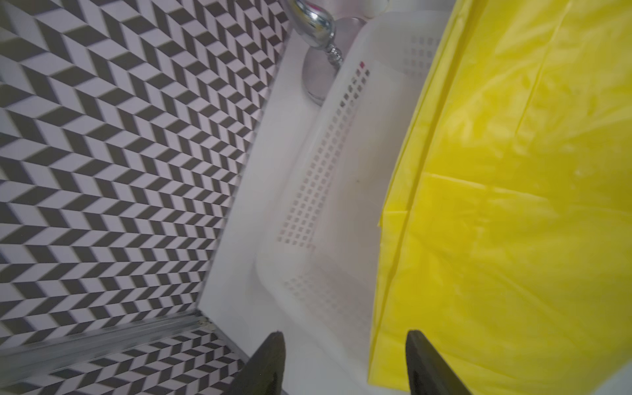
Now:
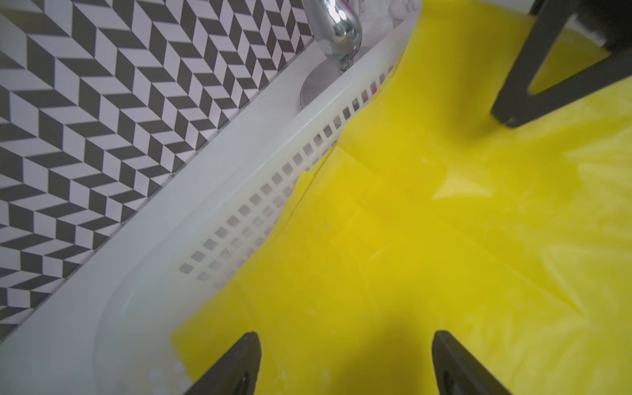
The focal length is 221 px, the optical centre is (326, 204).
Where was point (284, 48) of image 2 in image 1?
[274, 43]
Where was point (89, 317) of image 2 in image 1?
[235, 272]
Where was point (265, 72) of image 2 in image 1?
[267, 70]
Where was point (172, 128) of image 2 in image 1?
[228, 143]
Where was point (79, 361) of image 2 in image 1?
[243, 292]
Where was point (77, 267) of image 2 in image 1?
[212, 250]
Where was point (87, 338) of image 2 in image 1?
[240, 282]
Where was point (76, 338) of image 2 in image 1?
[234, 284]
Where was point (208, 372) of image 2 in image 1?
on the gripper
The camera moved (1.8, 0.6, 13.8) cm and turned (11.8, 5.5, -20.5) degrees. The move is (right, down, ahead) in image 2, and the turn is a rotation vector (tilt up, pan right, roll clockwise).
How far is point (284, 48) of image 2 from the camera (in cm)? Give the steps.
In image 1: (274, 43)
Lens distortion: small, but non-square pixels can throw off triangulation
Depth ≈ 39.5 cm
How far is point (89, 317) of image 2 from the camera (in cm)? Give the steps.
In image 1: (235, 272)
Lens distortion: small, but non-square pixels can throw off triangulation
Depth ≈ 28.8 cm
